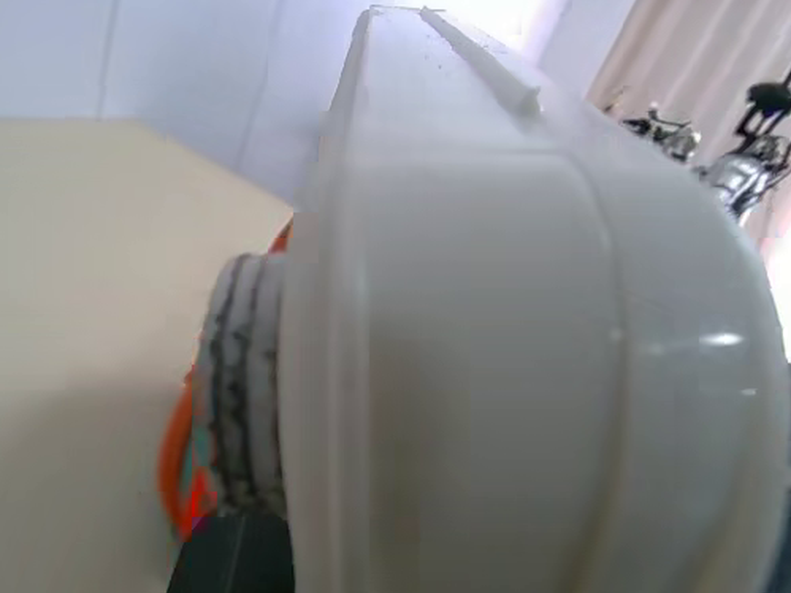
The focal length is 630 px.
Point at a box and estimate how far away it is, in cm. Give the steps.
Pixel: (530, 395)
Edges: (279, 376), (788, 376)
Apparent span = 788 - 279 = 509 px
True span: about 5.3 cm
Distance = focal length * true span / apparent span = 630 * 5.3 / 509 = 6.6 cm
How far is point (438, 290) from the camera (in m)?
0.063
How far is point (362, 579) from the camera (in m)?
0.064
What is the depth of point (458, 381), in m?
0.062
